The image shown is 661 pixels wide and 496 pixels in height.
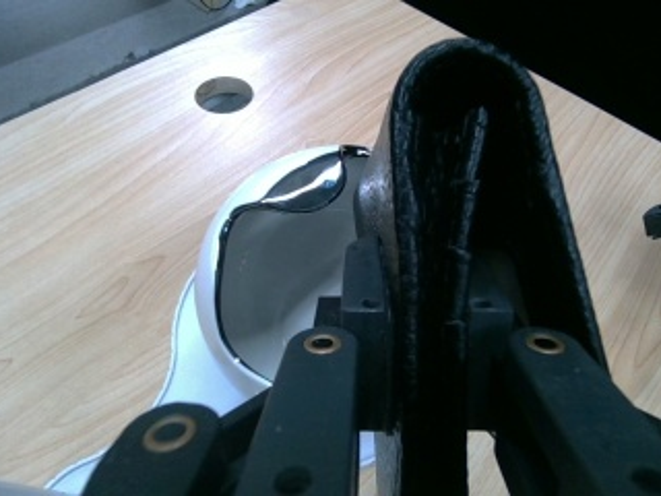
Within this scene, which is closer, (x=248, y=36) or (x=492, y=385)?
(x=492, y=385)

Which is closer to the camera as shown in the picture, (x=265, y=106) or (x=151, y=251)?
(x=151, y=251)

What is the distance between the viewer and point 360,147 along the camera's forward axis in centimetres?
21.6

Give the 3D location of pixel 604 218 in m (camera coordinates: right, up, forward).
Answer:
(0.216, 0.024, 0.338)

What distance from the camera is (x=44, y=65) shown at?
4.172 ft

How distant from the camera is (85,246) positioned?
30.6 cm

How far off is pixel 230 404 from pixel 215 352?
6.2 centimetres

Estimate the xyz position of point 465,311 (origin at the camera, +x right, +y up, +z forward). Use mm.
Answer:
(23, -11, 76)

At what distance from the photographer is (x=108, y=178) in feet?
1.112

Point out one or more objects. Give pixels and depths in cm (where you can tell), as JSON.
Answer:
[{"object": "white bowl", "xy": [263, 259], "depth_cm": 23.3}, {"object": "black case", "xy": [471, 184]}]

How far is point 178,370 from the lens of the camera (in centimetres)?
25.2

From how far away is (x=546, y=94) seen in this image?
42.1 centimetres

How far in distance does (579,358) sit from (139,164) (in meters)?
0.345

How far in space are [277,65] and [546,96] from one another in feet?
0.850

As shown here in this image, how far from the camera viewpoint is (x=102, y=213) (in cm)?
32.2

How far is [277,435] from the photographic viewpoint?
55 mm

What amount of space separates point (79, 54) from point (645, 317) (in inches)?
58.71

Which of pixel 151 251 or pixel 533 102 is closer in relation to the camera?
pixel 533 102
